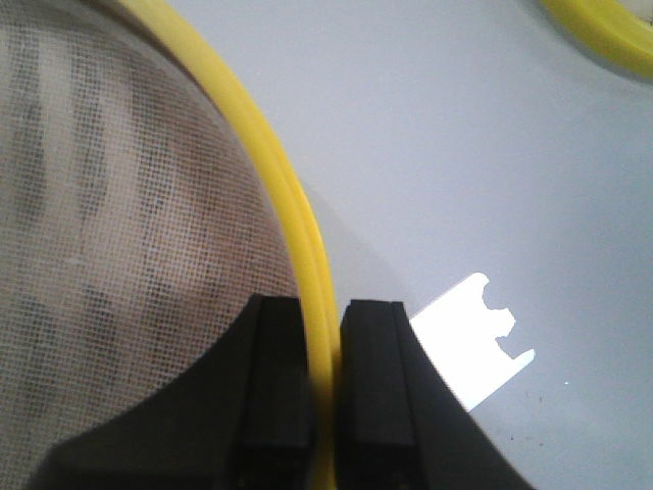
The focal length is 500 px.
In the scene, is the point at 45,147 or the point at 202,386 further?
the point at 45,147

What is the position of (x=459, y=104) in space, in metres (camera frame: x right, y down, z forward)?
(0.067, -0.060, 0.254)

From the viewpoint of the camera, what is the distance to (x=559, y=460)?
240 millimetres

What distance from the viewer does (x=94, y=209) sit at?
0.147 metres

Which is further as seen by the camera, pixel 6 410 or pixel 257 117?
pixel 6 410

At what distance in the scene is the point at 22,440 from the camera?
0.487ft

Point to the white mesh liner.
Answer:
(113, 204)

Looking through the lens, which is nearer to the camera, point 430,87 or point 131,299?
point 131,299

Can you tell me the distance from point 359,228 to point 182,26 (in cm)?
15.4

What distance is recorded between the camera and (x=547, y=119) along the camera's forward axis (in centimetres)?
26.1

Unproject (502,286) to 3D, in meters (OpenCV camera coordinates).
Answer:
(0.086, 0.031, 0.247)

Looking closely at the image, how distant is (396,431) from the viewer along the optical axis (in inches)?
2.89

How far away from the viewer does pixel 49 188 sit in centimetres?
14.6

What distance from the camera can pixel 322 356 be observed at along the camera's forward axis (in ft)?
0.301

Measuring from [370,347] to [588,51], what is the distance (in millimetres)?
245

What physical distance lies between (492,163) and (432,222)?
0.146 feet

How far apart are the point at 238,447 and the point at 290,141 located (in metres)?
0.183

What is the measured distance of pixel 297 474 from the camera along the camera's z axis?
0.072 m
